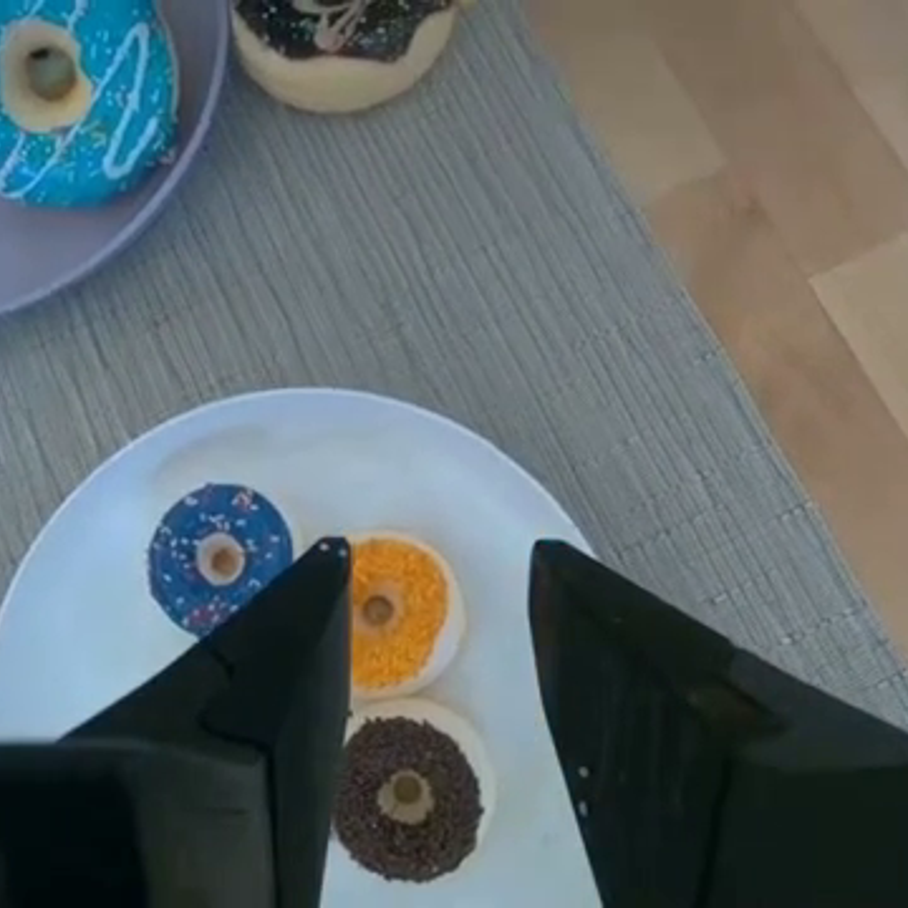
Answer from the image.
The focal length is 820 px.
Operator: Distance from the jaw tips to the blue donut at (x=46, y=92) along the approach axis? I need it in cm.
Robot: 19 centimeters
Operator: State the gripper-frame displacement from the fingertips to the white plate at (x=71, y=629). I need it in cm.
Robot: 11 centimeters left, 9 centimeters down and 13 centimeters forward
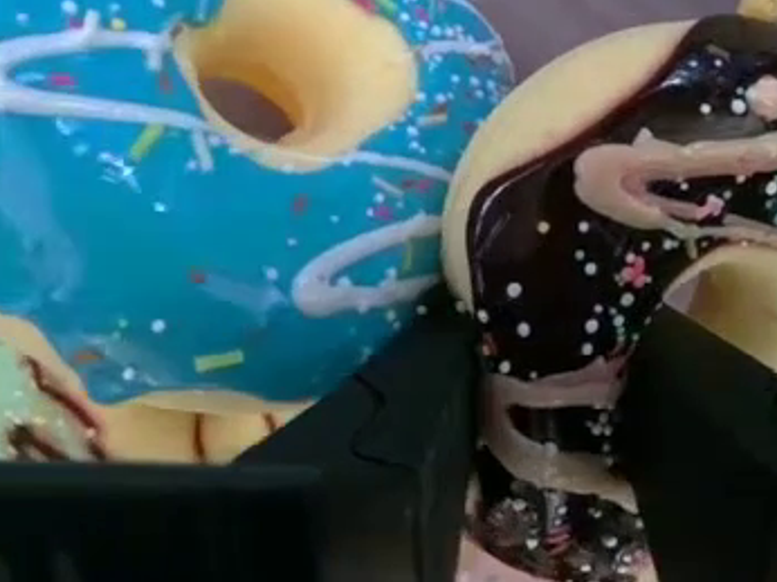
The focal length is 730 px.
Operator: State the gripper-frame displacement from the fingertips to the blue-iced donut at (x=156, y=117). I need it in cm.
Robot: 4 centimeters left, 4 centimeters up and 2 centimeters back
